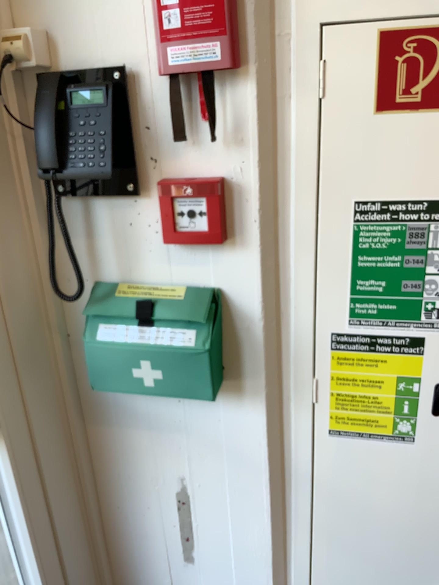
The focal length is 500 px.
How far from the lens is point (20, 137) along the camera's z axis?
1.05 metres

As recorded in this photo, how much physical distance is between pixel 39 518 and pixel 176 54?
3.61 feet

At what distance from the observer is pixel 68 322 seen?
123 centimetres

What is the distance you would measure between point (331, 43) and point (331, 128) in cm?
15

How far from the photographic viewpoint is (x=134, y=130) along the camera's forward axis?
3.37ft

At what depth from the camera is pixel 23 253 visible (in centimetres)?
110

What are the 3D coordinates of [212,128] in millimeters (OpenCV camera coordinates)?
(-12, -314, 983)

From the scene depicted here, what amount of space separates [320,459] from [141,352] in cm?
54

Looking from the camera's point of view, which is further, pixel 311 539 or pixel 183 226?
pixel 311 539

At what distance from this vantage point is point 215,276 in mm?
1101

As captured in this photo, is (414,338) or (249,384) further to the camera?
(249,384)

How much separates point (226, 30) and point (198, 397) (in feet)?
2.47

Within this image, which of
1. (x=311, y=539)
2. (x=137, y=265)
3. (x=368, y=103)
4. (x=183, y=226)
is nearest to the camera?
(x=368, y=103)

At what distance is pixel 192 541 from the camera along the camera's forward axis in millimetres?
1423

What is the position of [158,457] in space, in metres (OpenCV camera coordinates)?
(-0.16, 0.46, 1.33)

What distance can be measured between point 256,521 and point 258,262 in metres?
0.73

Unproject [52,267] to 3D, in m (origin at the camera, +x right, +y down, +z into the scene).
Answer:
(-0.39, -0.04, 1.17)

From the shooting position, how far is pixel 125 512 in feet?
4.71

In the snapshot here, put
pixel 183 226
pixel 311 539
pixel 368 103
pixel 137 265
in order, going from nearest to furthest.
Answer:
pixel 368 103
pixel 183 226
pixel 137 265
pixel 311 539

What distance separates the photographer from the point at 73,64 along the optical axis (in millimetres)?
1004

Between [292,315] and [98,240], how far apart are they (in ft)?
1.57

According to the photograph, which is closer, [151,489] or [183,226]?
[183,226]

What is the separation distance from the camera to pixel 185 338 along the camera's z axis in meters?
1.07
